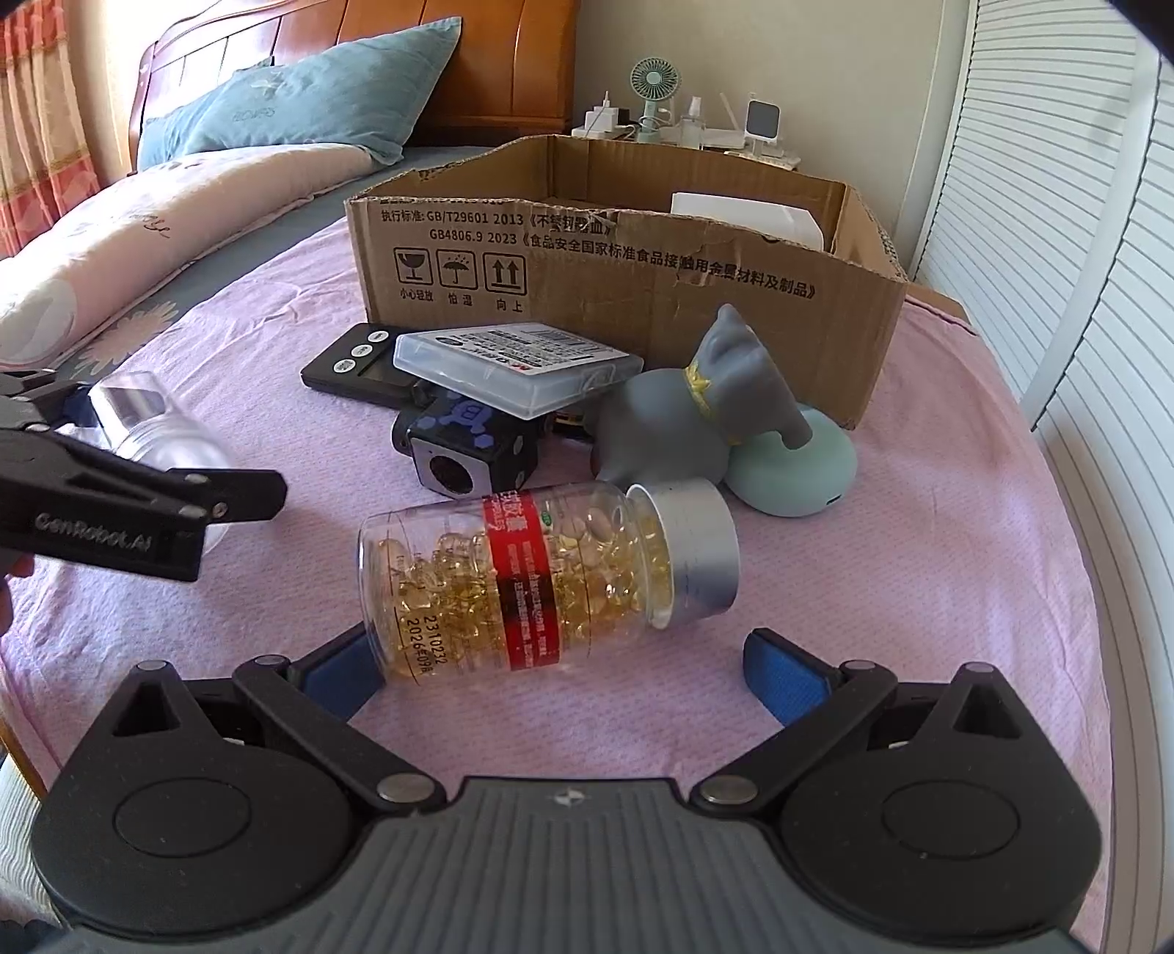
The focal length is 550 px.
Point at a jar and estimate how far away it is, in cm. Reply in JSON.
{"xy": [511, 581], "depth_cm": 12.1}
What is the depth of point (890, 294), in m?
0.168
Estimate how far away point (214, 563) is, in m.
0.168
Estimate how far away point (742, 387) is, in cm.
15.5
